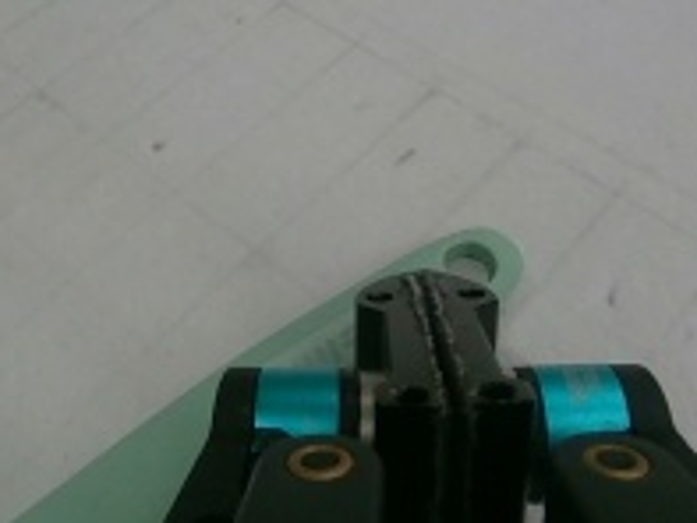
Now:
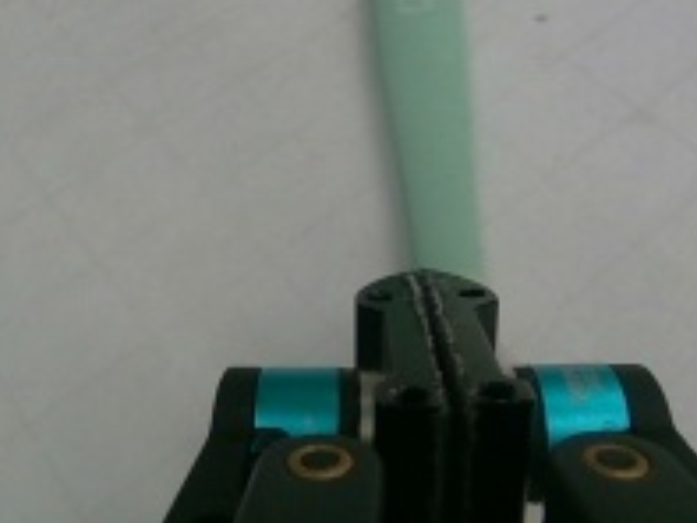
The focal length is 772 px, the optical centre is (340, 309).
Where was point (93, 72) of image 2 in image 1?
out of view
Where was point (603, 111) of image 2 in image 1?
[216, 256]
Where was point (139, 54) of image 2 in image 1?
out of view
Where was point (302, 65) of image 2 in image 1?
out of view
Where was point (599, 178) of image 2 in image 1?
[205, 343]
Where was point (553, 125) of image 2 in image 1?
[160, 280]
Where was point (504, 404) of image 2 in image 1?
on the gripper
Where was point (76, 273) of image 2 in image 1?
out of view
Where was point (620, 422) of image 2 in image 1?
on the gripper
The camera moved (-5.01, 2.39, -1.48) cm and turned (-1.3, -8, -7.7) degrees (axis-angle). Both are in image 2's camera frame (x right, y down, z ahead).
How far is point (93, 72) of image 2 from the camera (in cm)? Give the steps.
In image 1: out of view, so can't triangulate
Estimated depth ≈ 16.1 cm
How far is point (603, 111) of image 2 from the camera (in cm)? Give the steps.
In image 1: (216, 256)
Lens distortion: small
With the camera's turn undone = (216, 256) rotated by (1.3, 8, 7.7) degrees = (334, 230)
Shift in x = 334 - 603 = -269 px
Pixels from centre = 334 - 340 = -6 px
Depth = (focal length · move right - pixels from centre · move ahead) / shift = (772 · (-5.01) - (-6) · (-1.48)) / (-269) = (-3867.72 - 8.88) / (-269) = -3876.6 / (-269) = 14.4 cm
